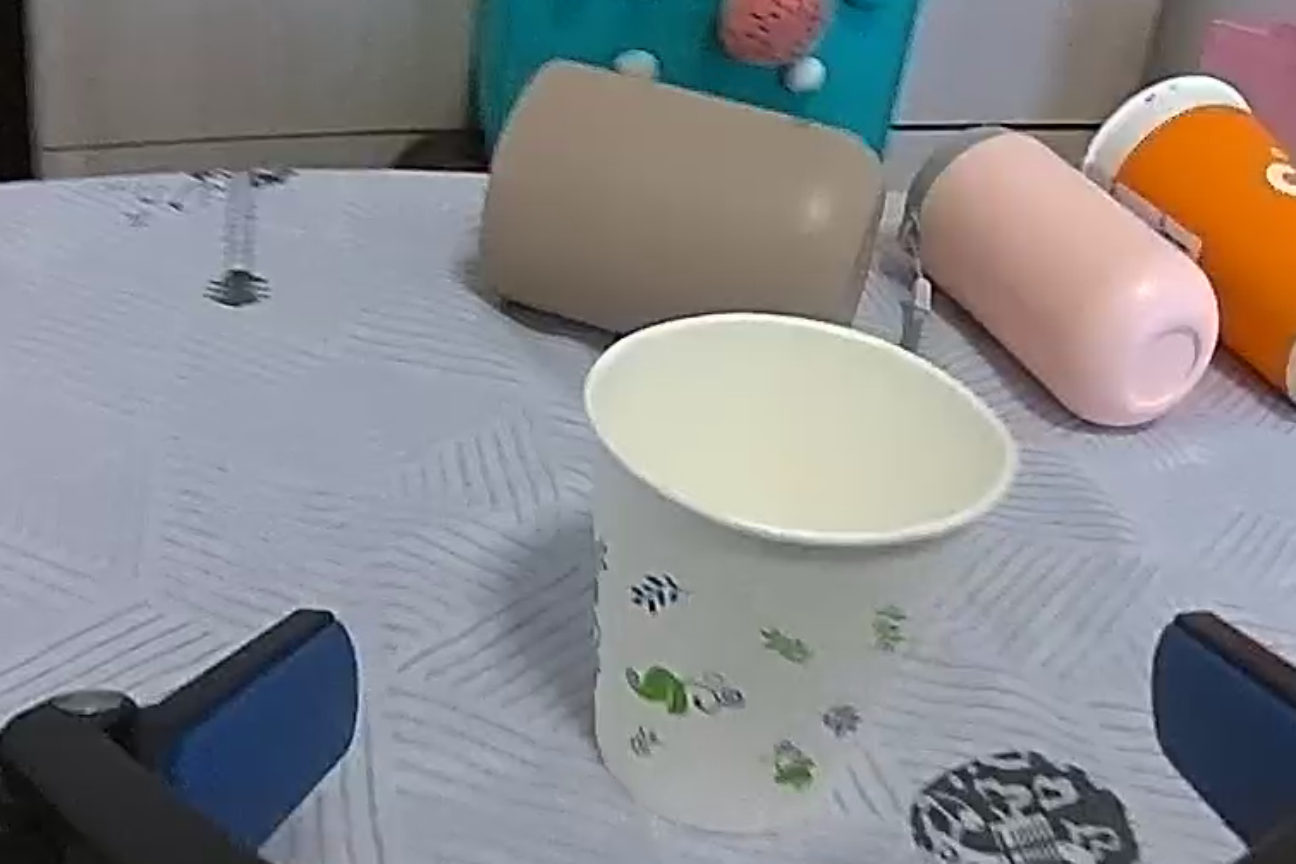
### After trading the spots of the tan cylinder seen at (x=635, y=198) and the pink cup seen at (x=1073, y=284), which way would the tan cylinder seen at (x=635, y=198) have moved in the picture, left or right? Format: JSON
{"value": "right"}

### Imagine showing someone this image flipped left-to-right; which object would they see farther right, the tan cylinder seen at (x=635, y=198) or the pink cup seen at (x=1073, y=284)? Format: JSON
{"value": "the tan cylinder"}

